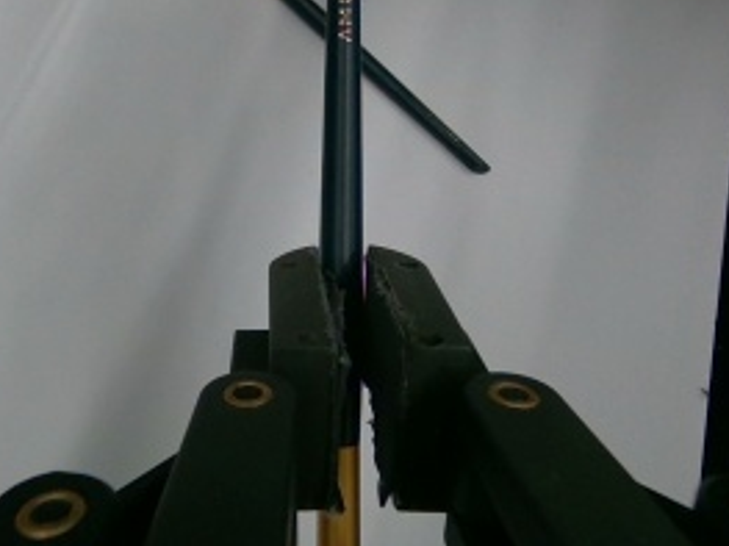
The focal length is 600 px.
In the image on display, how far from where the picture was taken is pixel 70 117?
21.4cm

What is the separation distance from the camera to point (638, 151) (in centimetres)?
24.4

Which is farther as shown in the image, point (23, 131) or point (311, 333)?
point (23, 131)

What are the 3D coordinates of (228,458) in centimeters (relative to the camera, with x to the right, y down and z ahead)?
(-1.4, 1.9, 5.9)

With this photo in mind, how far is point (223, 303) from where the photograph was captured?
0.20 metres

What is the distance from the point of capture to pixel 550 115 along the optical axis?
9.57 inches

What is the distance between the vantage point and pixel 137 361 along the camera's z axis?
196 millimetres

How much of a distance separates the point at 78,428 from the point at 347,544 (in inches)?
5.41

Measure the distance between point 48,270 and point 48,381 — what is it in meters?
0.04

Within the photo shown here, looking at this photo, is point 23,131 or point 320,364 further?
point 23,131

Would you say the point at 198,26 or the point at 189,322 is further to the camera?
the point at 198,26

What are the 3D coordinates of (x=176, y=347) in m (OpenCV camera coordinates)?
(-0.064, 0.025, 0.199)

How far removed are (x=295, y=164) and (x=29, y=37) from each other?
0.12 m

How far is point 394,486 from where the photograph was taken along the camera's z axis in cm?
8.1

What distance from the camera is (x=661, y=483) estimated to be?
0.21 metres

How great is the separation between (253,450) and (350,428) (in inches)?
1.19

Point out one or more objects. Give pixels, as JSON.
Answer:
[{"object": "held brush", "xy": [342, 95]}]

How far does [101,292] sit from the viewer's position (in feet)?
0.66
